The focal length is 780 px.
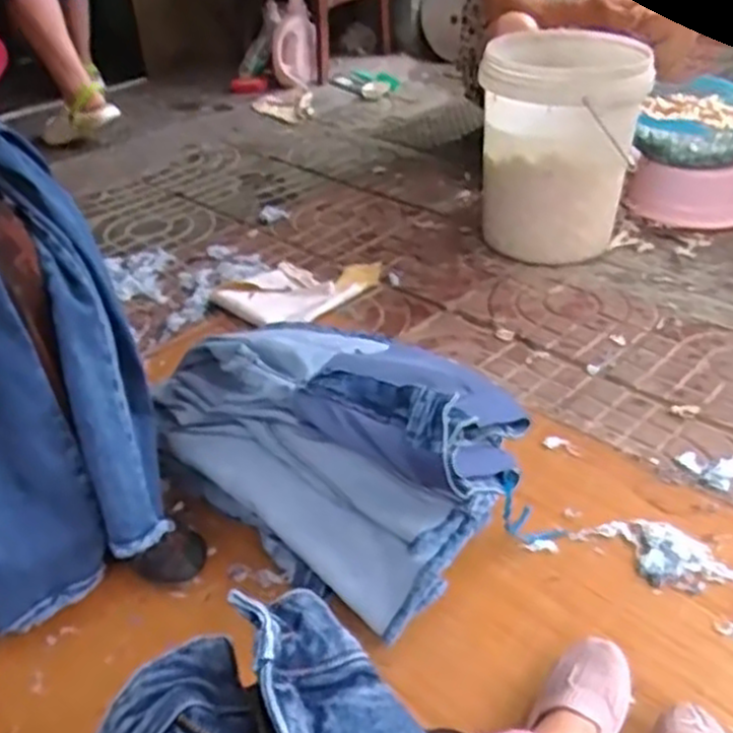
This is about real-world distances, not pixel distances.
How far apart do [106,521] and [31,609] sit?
13.9 cm

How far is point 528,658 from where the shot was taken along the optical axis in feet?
2.70

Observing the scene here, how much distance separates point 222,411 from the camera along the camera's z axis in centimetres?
101.7

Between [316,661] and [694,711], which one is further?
[694,711]

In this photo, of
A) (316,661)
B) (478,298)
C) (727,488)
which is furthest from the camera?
(478,298)

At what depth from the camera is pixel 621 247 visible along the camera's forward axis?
1696 millimetres

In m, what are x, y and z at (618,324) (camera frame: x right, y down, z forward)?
(0.453, -0.076, 1.400)

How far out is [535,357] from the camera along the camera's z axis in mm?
1342

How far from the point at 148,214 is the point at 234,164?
16.46 inches

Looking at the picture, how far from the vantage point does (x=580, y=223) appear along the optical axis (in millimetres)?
1586

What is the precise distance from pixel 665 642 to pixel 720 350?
635 millimetres

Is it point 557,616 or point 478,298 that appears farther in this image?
point 478,298

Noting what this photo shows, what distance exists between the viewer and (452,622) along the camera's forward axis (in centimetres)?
86.7

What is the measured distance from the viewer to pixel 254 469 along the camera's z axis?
3.157 feet

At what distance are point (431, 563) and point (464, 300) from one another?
789mm

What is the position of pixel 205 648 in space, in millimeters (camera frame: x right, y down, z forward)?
(-77, 135, 373)

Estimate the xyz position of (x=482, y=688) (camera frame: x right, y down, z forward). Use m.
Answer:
(0.118, 0.328, 0.793)

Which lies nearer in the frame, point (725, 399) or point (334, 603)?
point (334, 603)

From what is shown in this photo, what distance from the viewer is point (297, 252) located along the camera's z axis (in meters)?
1.82

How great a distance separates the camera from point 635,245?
1.71m

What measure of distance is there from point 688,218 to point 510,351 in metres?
0.75

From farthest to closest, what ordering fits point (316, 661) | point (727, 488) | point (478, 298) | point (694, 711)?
1. point (478, 298)
2. point (727, 488)
3. point (694, 711)
4. point (316, 661)

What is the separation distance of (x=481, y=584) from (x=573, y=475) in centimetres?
23.2
